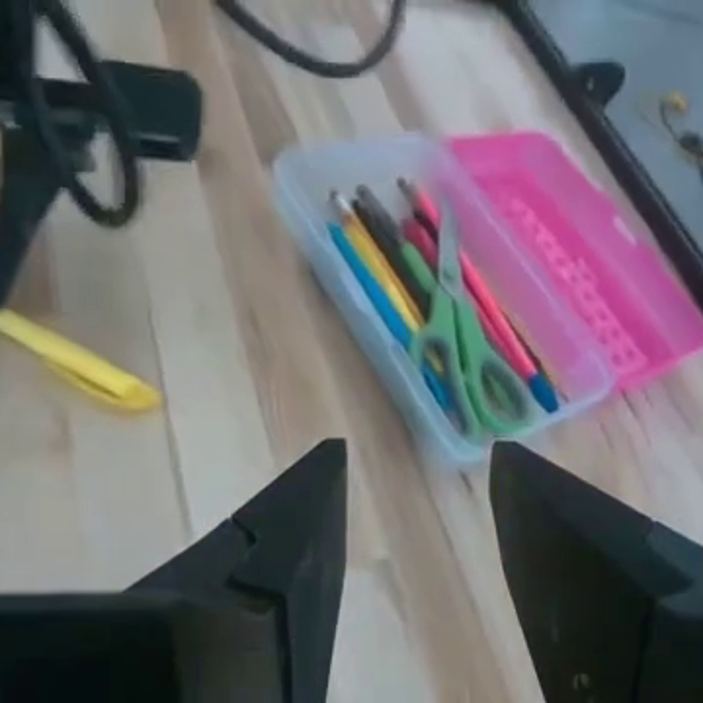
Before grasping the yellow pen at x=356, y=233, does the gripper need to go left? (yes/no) yes
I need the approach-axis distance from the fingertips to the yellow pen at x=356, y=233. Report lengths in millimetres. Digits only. 300
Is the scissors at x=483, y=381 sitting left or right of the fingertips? right
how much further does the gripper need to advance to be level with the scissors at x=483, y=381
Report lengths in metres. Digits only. 0.236
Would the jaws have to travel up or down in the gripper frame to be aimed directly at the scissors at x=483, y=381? down
